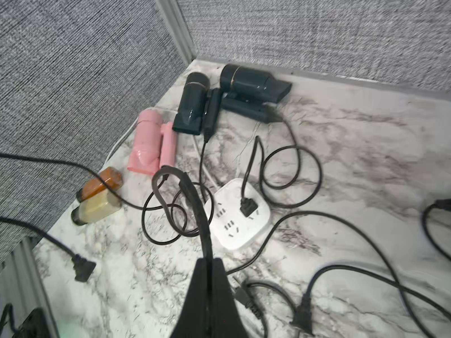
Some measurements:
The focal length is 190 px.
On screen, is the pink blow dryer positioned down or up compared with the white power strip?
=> up
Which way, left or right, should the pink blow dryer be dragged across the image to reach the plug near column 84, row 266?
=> left
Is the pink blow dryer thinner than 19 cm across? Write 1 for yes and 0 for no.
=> 1
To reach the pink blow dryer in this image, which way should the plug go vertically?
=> up
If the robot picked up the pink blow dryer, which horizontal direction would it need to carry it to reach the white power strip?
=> right
